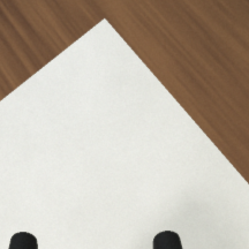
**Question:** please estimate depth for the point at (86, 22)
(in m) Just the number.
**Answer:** 0.312

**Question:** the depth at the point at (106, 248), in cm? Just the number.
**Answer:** 25.9

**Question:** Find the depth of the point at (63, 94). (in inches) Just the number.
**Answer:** 11.7

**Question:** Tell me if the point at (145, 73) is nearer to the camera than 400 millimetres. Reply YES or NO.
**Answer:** YES

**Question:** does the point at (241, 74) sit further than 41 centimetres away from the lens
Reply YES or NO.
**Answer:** NO

